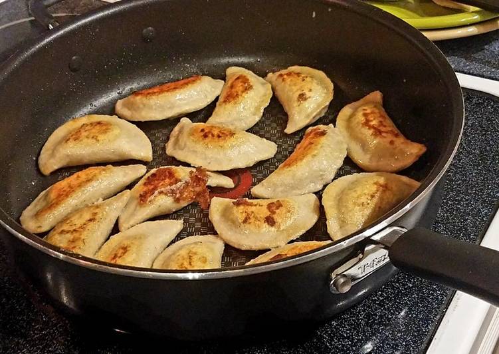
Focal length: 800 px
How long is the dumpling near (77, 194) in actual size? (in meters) about 0.080 meters
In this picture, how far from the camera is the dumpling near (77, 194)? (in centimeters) about 48.1 centimeters
